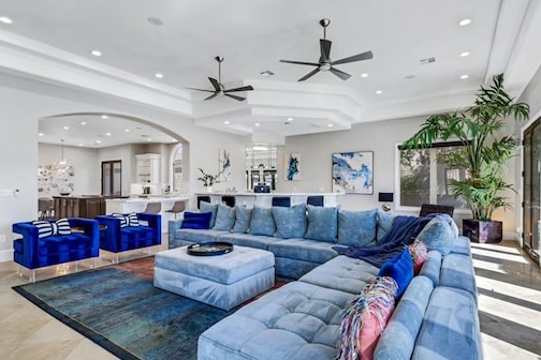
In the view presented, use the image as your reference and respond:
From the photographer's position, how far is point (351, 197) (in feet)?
28.1

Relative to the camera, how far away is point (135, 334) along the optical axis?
2.54m

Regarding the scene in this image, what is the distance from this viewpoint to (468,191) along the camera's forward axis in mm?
5833

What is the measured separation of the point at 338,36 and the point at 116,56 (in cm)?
369

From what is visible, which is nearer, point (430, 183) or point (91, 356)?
point (91, 356)

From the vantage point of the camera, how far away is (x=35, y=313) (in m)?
3.02

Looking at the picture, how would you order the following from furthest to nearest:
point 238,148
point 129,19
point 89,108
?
1. point 238,148
2. point 89,108
3. point 129,19

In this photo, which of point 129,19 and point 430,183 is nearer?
point 129,19

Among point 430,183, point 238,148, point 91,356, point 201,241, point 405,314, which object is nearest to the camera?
point 405,314

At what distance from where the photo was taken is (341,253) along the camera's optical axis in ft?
11.4

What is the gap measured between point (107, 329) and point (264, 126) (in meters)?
6.69

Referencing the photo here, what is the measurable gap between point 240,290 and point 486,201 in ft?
18.2

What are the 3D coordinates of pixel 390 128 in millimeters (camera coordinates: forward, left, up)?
(8013, -3254, 1397)

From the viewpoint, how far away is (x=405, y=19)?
13.0 ft

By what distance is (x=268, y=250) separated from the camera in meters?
4.06

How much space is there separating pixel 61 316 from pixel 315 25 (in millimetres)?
4490

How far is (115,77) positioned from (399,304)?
20.7ft

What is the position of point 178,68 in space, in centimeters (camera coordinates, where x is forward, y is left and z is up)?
(566, 169, 207)

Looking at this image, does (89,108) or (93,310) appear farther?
(89,108)

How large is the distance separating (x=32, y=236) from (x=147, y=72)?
11.5 ft

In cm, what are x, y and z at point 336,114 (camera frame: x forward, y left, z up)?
(719, -161, 158)

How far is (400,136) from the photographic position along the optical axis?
7.84 m

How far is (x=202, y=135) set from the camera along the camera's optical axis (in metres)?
8.34
